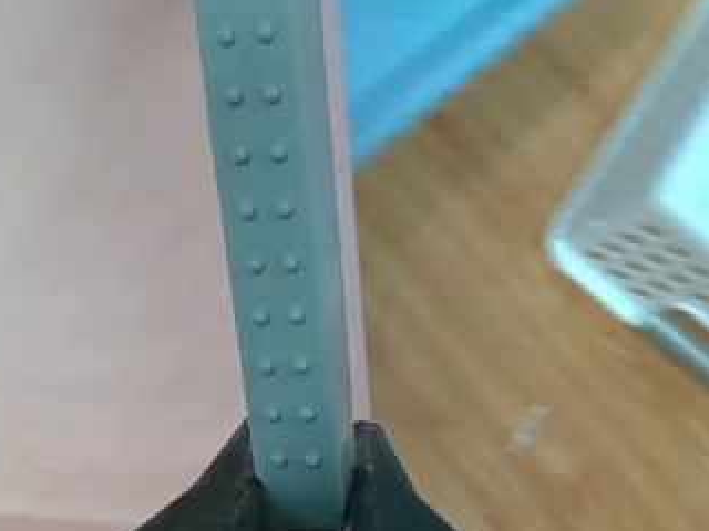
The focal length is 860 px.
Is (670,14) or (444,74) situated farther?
(670,14)

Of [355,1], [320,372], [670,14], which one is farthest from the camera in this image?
[670,14]

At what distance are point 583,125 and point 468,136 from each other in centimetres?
6.5

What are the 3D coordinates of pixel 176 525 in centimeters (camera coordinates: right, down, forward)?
(-2.0, 2.9, 9.4)

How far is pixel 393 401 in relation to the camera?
405 millimetres

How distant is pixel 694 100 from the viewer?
0.39 m

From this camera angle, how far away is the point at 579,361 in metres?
0.43

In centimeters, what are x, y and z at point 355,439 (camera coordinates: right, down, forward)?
(0.0, 2.7, 13.0)

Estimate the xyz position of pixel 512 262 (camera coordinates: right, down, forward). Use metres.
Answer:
(0.079, -0.001, 0.432)

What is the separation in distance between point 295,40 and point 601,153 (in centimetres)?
38.1

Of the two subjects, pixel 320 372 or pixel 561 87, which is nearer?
pixel 320 372

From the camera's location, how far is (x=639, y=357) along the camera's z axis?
0.44 meters

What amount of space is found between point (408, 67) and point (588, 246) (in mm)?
122

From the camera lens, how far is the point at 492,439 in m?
0.41

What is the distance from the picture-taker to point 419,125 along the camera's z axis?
17.10 inches

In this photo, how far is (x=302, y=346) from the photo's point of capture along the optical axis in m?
0.11

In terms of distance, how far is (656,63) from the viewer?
471mm

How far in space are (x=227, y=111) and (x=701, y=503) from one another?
0.41m

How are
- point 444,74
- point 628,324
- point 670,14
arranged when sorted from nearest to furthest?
point 444,74, point 628,324, point 670,14

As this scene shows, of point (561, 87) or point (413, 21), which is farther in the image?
point (561, 87)

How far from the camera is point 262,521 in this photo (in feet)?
0.34

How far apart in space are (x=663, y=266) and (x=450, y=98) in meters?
0.13

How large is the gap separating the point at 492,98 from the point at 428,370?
5.66 inches
